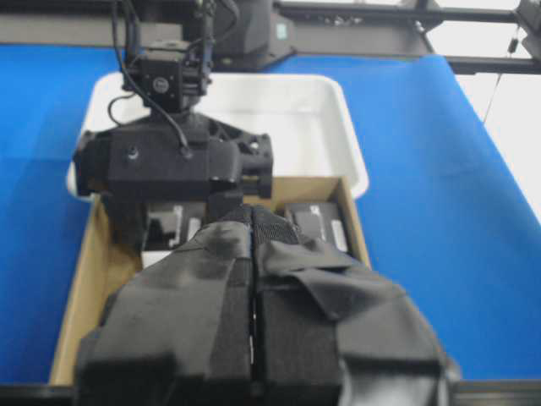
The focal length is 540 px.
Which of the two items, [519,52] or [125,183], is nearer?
[125,183]

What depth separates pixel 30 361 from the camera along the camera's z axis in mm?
433

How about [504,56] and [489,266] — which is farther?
[504,56]

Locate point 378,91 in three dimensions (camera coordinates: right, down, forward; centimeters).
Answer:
(17.2, -15.7, 78.5)

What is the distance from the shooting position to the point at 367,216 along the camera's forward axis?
23.27 inches

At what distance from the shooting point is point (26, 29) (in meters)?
0.864

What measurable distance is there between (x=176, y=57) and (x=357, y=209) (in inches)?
11.11

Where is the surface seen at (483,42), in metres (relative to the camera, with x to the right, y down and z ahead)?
(0.440, -0.310, 1.061)

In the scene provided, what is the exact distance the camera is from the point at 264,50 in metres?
0.834

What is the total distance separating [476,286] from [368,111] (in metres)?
0.306

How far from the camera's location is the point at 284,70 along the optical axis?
31.96 inches

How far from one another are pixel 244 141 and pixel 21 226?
25.0 cm

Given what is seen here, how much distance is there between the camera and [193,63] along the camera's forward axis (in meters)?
0.425

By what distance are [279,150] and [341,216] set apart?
6.71 inches

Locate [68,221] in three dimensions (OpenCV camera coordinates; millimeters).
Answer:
(-197, 22, 550)

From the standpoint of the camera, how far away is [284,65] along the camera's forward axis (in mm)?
824

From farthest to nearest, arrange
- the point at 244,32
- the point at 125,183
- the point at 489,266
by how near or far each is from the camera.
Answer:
the point at 244,32 → the point at 489,266 → the point at 125,183

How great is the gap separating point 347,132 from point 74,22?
53.0 centimetres

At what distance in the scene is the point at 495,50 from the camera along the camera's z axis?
3.431 feet

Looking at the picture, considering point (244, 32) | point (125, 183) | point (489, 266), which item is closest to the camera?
point (125, 183)

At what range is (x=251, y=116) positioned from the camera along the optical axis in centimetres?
71.5

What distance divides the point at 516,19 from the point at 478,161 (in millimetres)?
576
